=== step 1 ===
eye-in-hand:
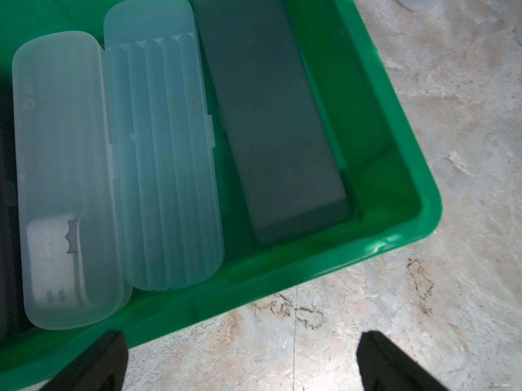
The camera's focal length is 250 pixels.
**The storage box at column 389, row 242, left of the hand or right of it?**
right

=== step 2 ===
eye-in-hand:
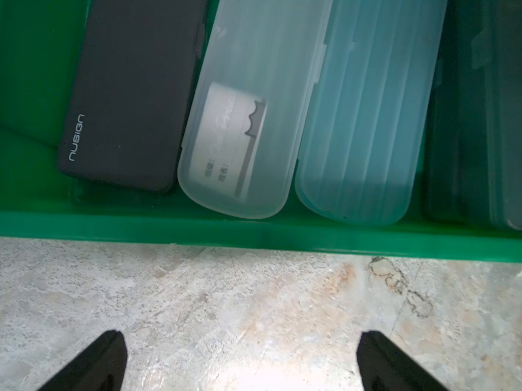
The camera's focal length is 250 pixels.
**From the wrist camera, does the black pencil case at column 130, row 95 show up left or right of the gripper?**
left

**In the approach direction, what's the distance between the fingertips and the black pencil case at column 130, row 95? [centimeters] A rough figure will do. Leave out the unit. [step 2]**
10

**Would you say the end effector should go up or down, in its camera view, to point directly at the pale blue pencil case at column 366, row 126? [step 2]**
up

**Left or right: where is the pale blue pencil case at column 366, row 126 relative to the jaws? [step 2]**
right

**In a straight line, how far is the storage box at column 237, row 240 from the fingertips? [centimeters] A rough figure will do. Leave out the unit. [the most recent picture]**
4

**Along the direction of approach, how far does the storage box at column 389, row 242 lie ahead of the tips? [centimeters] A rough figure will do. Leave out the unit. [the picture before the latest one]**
5

